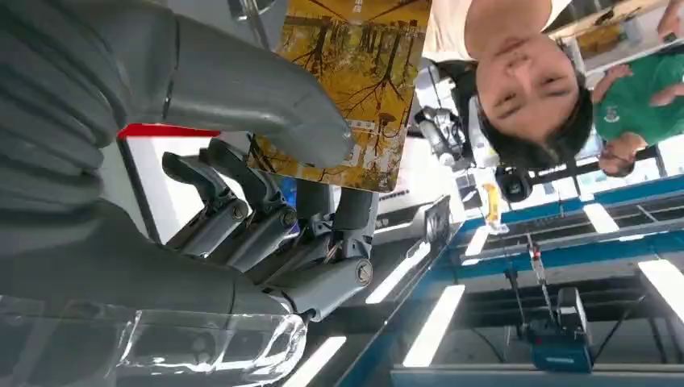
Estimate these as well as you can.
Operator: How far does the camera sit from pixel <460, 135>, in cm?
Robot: 197.6 cm from the camera.
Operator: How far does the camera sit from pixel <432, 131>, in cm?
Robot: 200.8 cm from the camera.
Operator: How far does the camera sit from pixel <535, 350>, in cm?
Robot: 177.8 cm from the camera.
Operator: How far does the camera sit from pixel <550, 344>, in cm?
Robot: 174.6 cm from the camera.
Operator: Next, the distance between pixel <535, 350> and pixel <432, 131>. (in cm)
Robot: My estimate is 127.9 cm.
